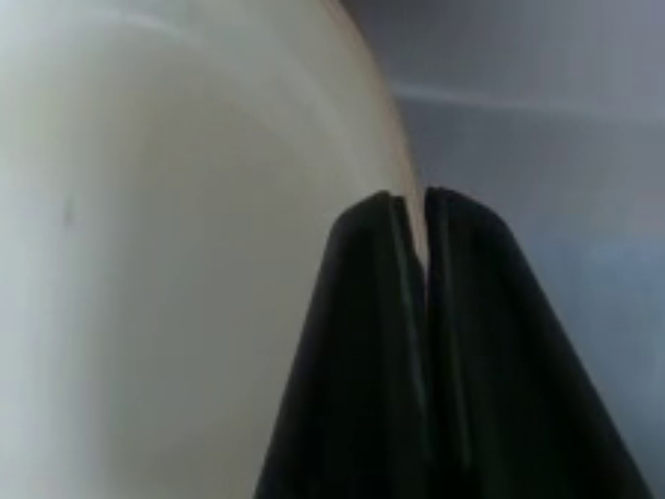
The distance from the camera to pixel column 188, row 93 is 17 centimetres.
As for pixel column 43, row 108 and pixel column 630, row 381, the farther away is pixel column 630, row 381.
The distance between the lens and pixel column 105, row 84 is 17 centimetres.
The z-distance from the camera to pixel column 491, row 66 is 50 centimetres.
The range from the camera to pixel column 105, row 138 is 17 centimetres.
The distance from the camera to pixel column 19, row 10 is 17 centimetres.
